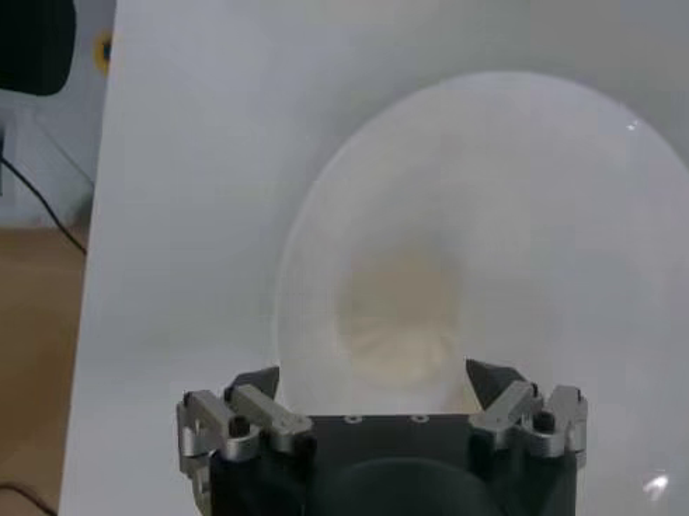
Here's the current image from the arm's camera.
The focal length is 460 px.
Weighing the surface at column 0, row 157 against the baozi at column 396, row 316 for camera distance, the nearer is the baozi at column 396, row 316.
The depth of the plate at column 604, row 253 is 32.1 cm.
The surface at column 609, row 400 sits 32.2 cm from the camera.
